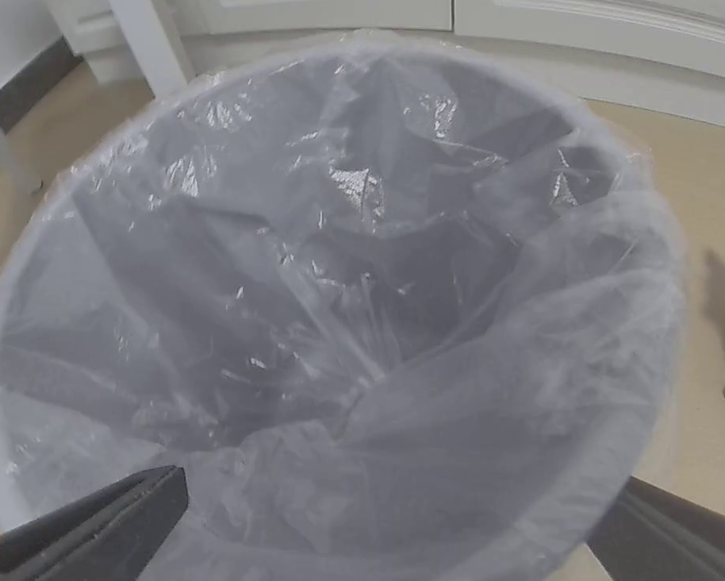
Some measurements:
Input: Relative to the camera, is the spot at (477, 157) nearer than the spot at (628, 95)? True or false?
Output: True.
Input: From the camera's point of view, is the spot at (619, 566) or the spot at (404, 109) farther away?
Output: The spot at (404, 109).
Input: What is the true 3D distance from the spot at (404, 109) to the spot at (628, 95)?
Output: 49.9 centimeters.
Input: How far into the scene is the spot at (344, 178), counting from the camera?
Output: 18.7 centimeters.
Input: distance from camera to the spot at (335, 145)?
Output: 17.9 centimeters.
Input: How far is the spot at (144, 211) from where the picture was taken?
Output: 16.6 centimeters.
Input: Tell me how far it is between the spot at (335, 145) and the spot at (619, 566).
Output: 17.9 centimeters.
